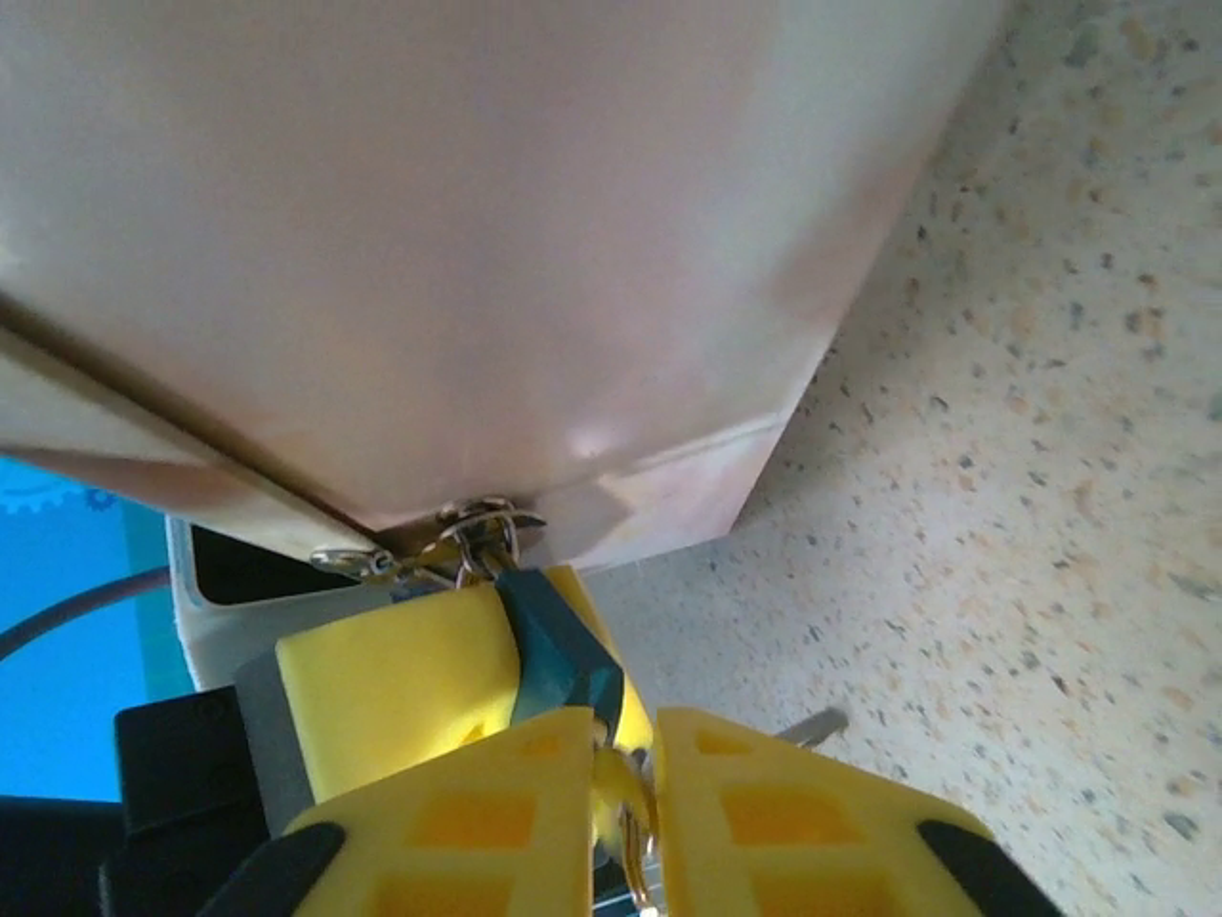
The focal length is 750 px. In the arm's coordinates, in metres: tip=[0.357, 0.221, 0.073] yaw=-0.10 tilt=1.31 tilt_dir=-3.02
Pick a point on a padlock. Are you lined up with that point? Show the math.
Padlock: pixel (558, 640)
Where the gripper would land, going straight down: (1062, 627)
Error right in the picture ≈ -0.014 m
Error up in the picture ≈ 0.005 m
Picture right, in the arm's axes = (cos(yaw), sin(yaw)) = (cos(-0.10), sin(-0.10)) = (0.995, -0.100)
Picture up, in the arm's axes = (-sin(yaw), cos(yaw)) = (0.100, 0.995)
Move = error right * picture right + error up * picture up = -0.014 * (0.995, -0.100) + 0.005 * (0.100, 0.995) = (-0.013, 0.006) m
New position = tip + move = (0.357, 0.221) + (-0.013, 0.006) = (0.344, 0.227) m
Distance to move = sqrt((-0.013)^2 + 0.006^2) = 0.014 m
Lined up (within 0.02 m)? 0.014 < 0.02, so yes
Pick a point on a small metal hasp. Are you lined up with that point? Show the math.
Small metal hasp: pixel (449, 535)
Where the gripper would land, going straight down: (1062, 627)
Error right in the picture ≈ -0.039 m
Error up in the picture ≈ 0.004 m
Picture right, in the arm's axes = (cos(yaw), sin(yaw)) = (cos(-0.10), sin(-0.10)) = (0.995, -0.100)
Picture up, in the arm's axes = (-sin(yaw), cos(yaw)) = (0.100, 0.995)
Move = error right * picture right + error up * picture up = -0.039 * (0.995, -0.100) + 0.004 * (0.100, 0.995) = (-0.038, 0.008) m
New position = tip + move = (0.357, 0.221) + (-0.038, 0.008) = (0.319, 0.229) m
Distance to move = sqrt((-0.038)^2 + 0.008^2) = 0.039 m
Lined up (within 0.02 m)? 0.039 >= 0.02, so no
